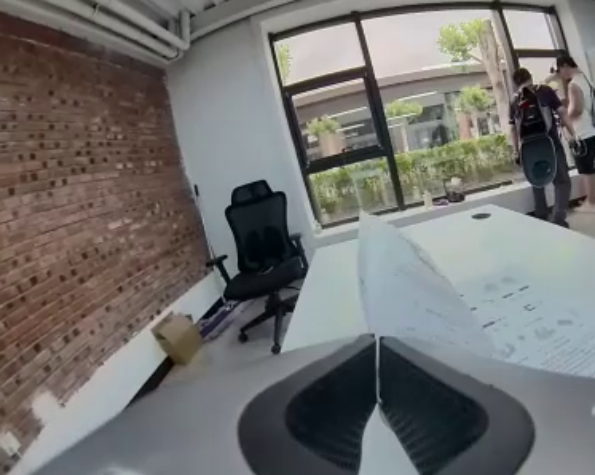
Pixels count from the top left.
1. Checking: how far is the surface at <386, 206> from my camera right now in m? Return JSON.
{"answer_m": 2.43}
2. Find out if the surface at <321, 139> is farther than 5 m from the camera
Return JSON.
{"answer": false}
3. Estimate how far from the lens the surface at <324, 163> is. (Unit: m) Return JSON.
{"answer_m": 2.42}
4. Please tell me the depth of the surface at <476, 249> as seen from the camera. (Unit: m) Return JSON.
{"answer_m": 0.40}
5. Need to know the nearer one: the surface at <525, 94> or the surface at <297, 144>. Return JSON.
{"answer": "surface at <525, 94>"}
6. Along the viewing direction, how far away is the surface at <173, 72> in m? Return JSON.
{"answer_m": 2.25}
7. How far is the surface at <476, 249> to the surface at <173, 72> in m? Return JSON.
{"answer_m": 3.09}
